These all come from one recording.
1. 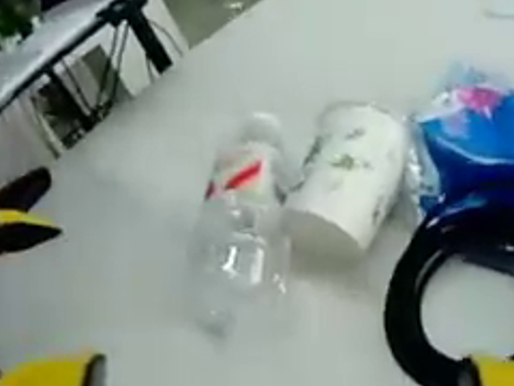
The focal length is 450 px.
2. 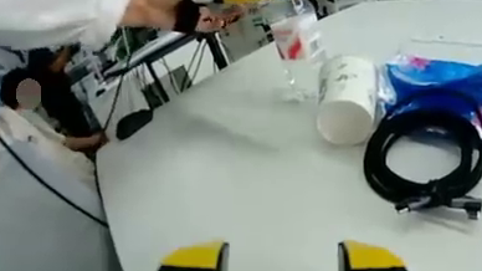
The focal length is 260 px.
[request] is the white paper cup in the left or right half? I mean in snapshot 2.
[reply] right
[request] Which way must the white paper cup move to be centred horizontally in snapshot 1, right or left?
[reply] left
